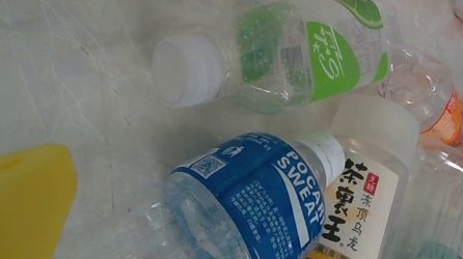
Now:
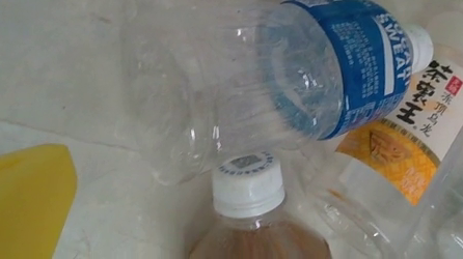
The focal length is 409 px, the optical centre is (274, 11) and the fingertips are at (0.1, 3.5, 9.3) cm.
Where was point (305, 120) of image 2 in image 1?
out of view
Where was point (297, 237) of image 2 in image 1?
out of view
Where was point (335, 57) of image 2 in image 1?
[241, 239]
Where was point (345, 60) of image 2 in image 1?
[251, 238]
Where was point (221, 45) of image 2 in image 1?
out of view
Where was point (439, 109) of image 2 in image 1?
[361, 215]
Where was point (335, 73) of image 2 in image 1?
[245, 257]
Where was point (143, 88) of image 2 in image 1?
out of view
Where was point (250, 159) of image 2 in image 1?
out of view
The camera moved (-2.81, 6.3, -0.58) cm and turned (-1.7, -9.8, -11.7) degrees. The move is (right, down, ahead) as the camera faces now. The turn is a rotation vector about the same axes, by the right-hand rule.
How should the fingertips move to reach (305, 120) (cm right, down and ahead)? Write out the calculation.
In image 1: out of view, so can't triangulate
Depth by eye ≈ 16.3 cm
Right of the camera = (x − centre x) × depth / focal length = (305 − 274) × 16.3 / 409 = 1.2 cm
Down from the camera = (y − centre y) × depth / focal length = (120 − 11) × 16.3 / 409 = 4.3 cm
Offset = (right, down, depth) − fingertips = (1.2, 4.3, 16.3) − (0.1, 3.5, 9.3) = (1.1, 0.8, 7.0) cm
Would closing now pinch that exact spot? no
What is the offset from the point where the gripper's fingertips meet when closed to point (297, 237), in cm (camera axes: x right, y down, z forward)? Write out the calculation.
In image 1: out of view, so can't triangulate
Depth by eye ≈ 17.8 cm
Right of the camera = (x − centre x) × depth / focal length = (297 − 274) × 17.8 / 409 = 1.0 cm
Down from the camera = (y − centre y) × depth / focal length = (237 − 11) × 17.8 / 409 = 9.8 cm
Offset = (right, down, depth) − fingertips = (1.0, 9.8, 17.8) − (0.1, 3.5, 9.3) = (0.9, 6.3, 8.5) cm
Would closing now pinch that exact spot? no
